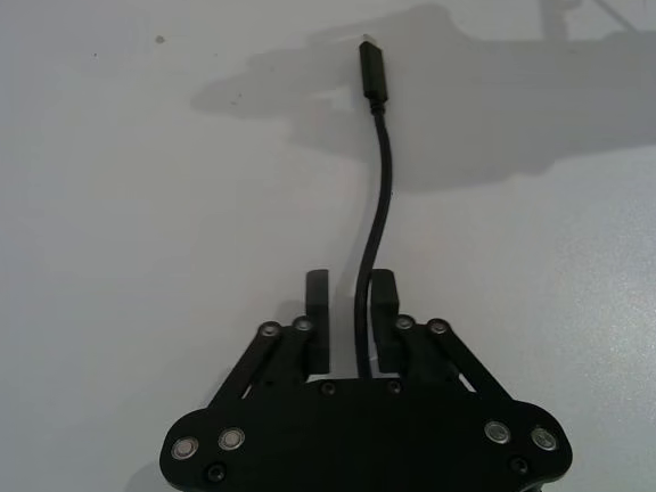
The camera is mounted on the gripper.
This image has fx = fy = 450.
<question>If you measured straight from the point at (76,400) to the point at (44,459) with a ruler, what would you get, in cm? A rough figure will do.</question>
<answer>About 2 cm.</answer>
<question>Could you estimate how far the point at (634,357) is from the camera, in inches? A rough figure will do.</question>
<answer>It's about 6 in away.</answer>
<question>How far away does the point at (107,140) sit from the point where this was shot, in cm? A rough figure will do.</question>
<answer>It's roughly 23 cm from the lens.</answer>
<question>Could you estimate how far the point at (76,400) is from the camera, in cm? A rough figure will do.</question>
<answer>Approximately 18 cm.</answer>
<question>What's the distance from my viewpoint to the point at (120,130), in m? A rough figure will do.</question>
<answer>0.23 m or so.</answer>
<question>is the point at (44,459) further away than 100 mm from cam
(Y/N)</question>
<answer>Y</answer>
